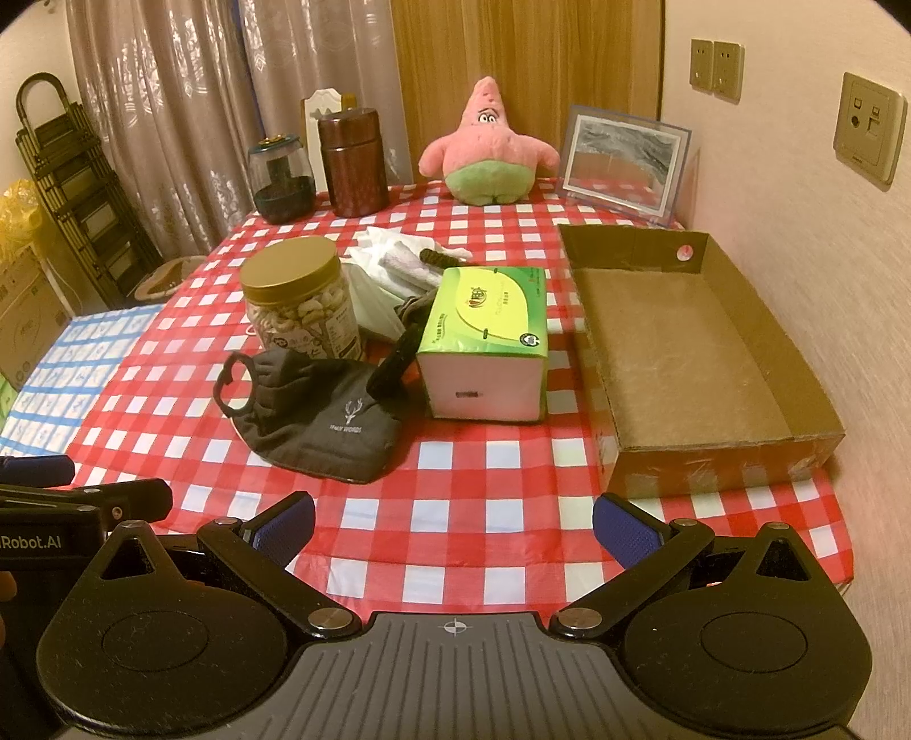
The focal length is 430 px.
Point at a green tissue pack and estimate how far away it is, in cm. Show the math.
Location: (484, 342)
Edges: (420, 343), (548, 345)
Apparent size = √((548 − 420)² + (345 − 343)²) = 128 px
Real size ≈ 9.2 cm
Depth = focal length × real size ÷ apparent size = 430 × 9.2 ÷ 128 = 30.9 cm
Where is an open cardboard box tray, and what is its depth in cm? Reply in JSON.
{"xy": [684, 353], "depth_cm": 38.6}
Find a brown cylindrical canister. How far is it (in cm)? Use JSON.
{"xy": [353, 163], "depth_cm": 62.5}
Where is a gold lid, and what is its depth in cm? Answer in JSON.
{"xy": [290, 264], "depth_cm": 32.7}
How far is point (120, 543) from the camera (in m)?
0.064
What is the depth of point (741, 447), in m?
0.239
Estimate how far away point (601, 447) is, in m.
0.296
